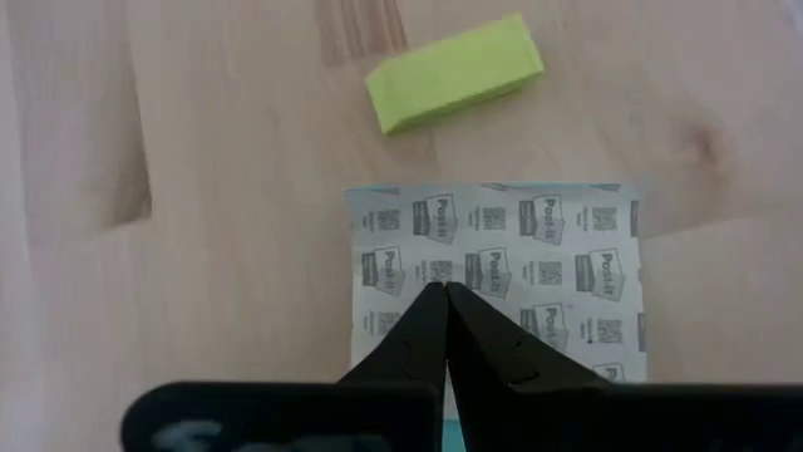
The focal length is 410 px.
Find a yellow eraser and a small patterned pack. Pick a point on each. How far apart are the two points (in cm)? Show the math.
Yellow eraser: at (454, 73), depth ~ 12.0 cm
Small patterned pack: at (527, 271), depth ~ 11.4 cm
Difference across the image ~ 6.1 cm
Depth difference = 12.0 - 11.4 = 0.6 cm
Straight-line distance = sqrt(difference across the image**2 + depth difference**2) = sqrt(6.1**2 + 0.6**2) = 6.1 cm
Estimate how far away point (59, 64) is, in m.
0.14
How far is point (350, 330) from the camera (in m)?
0.12
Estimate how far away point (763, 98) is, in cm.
11.2
